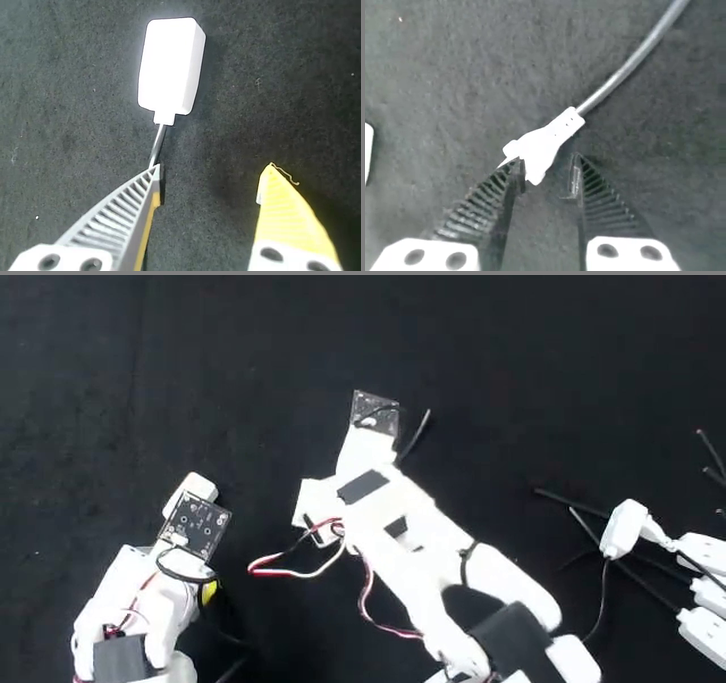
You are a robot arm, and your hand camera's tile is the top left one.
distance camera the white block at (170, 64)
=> Estimated at 0.137 meters.
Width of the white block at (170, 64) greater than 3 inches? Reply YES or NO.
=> NO
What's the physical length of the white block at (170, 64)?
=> Roughly 0.058 meters at its longest.
